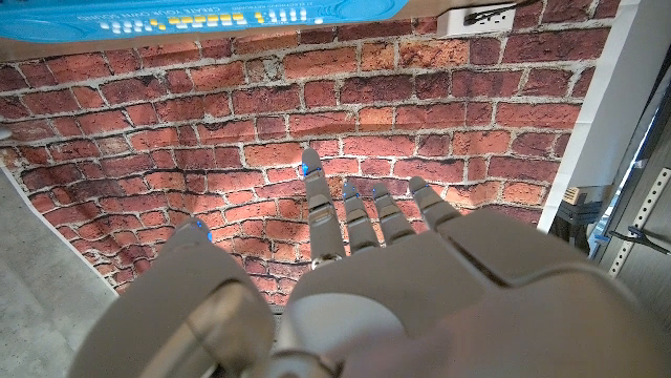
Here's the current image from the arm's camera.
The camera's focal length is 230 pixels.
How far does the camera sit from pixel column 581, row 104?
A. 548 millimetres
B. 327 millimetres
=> A.
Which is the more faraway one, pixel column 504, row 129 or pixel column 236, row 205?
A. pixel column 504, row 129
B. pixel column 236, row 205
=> B.
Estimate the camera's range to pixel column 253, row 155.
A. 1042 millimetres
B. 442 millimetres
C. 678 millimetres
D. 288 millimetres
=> C.
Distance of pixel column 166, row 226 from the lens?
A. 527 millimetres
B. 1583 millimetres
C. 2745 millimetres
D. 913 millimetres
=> D.
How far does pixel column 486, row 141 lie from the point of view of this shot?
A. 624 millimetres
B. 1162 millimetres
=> A.
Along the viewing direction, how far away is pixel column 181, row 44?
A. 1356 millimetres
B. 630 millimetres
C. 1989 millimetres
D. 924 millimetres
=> B.
